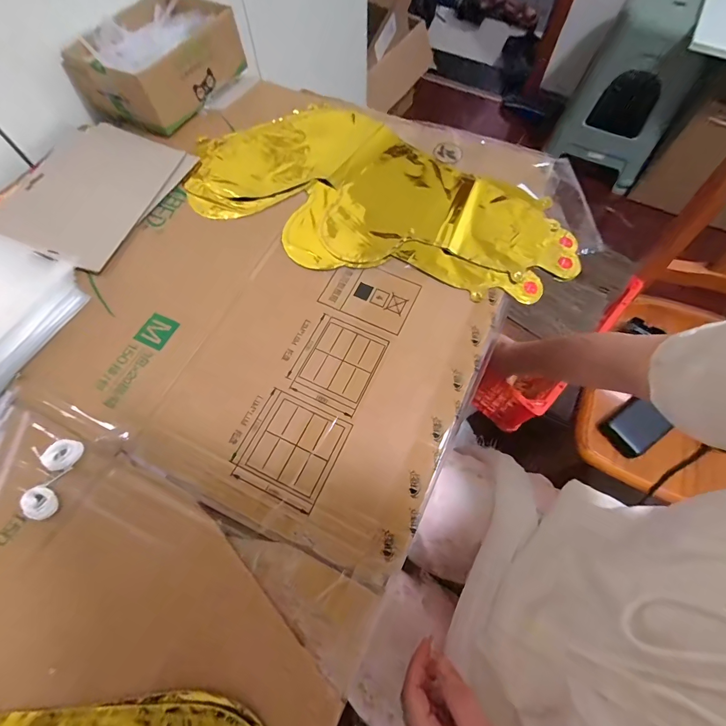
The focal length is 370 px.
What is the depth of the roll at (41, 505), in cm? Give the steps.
Edges: (18, 503), (59, 503)
True size ~ 3.2 cm
Size in the image = 59 - 18 = 41 px
Depth = focal length * true size / size in the image = 370 * 3.2 / 41 = 28.9 cm
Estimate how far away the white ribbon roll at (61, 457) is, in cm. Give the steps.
Edges: (40, 455), (82, 455)
True size ~ 3.5 cm
Size in the image = 82 - 40 = 42 px
Depth = focal length * true size / size in the image = 370 * 3.5 / 42 = 30.8 cm
